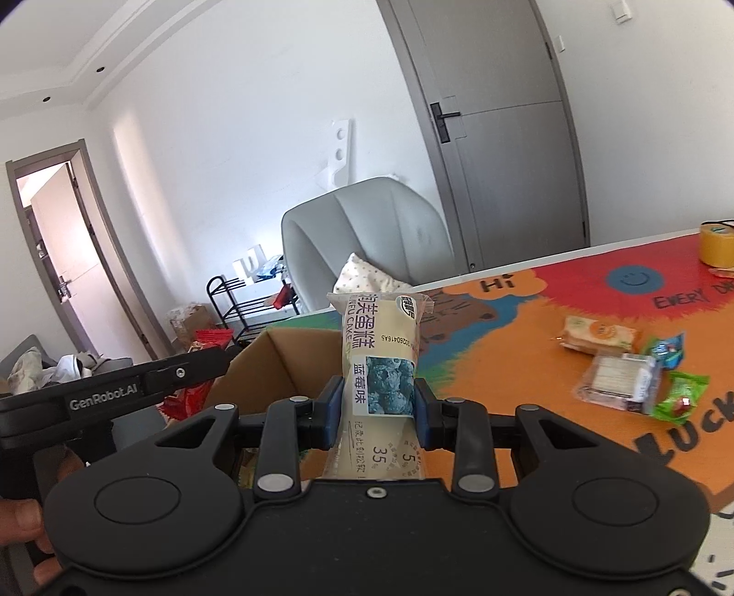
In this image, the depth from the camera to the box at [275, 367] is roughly 36.4 cm.
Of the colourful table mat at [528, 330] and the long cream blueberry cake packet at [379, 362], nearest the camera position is the long cream blueberry cake packet.
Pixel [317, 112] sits 171.3 cm from the camera.
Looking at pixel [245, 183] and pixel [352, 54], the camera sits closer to pixel [352, 54].
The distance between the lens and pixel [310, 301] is 85.1 cm.
